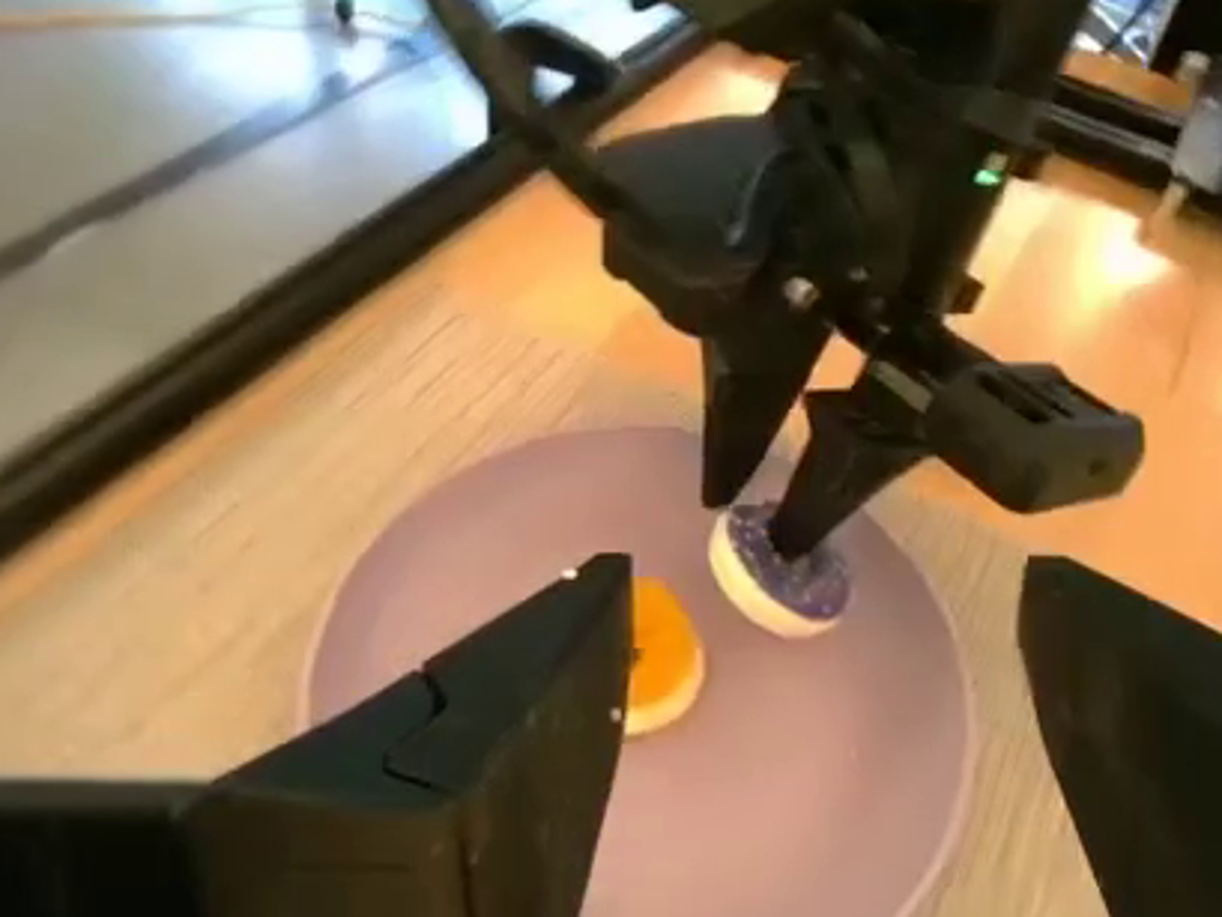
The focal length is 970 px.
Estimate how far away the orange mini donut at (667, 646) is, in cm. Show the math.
Actual size ~ 4.3 cm
Opposite edges: (662, 726), (672, 589)
Apparent size = sqrt((672 - 662)**2 + (726 - 589)**2) = 137 px
Distance = focal length * actual size / apparent size = 970 * 4.3 / 137 = 30.4 cm
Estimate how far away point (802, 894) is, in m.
0.267
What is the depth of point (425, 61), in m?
2.402
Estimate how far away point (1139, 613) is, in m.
0.086
